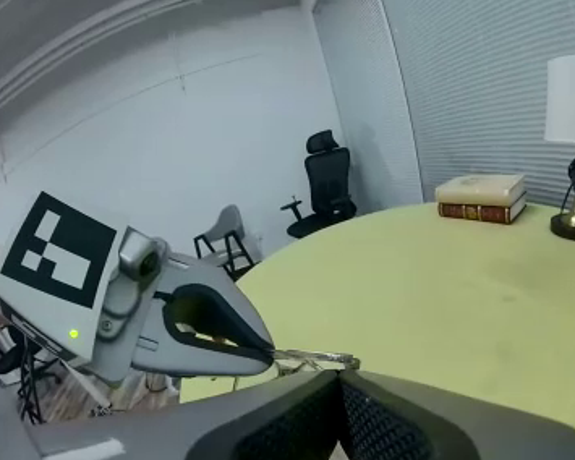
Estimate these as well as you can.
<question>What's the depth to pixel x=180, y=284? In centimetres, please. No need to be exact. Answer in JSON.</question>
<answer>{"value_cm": 18}</answer>
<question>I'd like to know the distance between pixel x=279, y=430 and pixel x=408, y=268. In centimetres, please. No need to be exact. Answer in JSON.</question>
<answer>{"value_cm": 46}</answer>
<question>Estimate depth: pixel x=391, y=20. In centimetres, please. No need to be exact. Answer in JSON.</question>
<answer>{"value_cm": 101}</answer>
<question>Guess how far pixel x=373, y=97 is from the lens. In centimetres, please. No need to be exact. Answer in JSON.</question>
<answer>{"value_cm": 149}</answer>
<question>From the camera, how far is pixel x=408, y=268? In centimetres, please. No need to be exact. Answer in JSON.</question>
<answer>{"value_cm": 45}</answer>
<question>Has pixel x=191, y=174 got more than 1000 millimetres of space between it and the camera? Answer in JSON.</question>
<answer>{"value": true}</answer>
